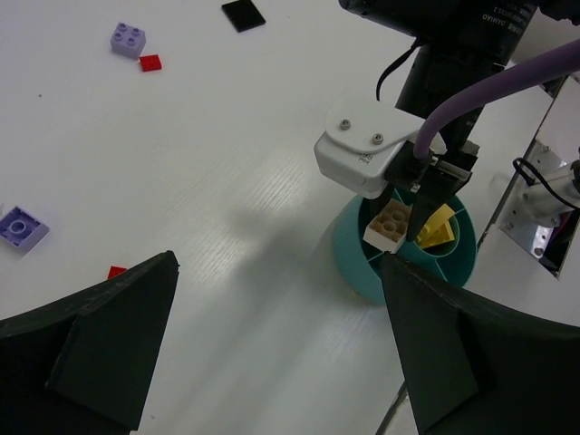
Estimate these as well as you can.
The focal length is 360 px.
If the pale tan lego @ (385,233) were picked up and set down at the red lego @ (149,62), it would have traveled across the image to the left.
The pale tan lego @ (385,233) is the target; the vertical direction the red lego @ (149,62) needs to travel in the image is down.
